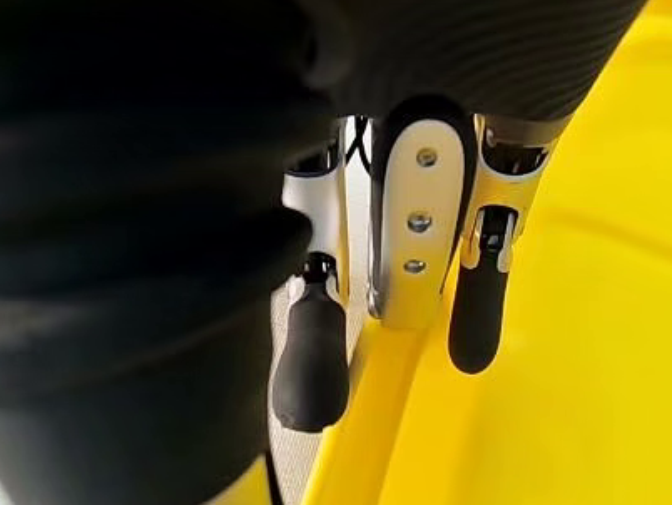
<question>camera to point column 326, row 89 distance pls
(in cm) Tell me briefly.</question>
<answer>6.6 cm from the camera.</answer>
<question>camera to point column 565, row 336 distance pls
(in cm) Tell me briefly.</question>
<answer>18.5 cm from the camera.</answer>
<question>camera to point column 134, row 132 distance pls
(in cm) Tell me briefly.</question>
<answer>4.6 cm from the camera.</answer>
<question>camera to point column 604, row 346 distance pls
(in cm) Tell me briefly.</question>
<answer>18.5 cm from the camera.</answer>
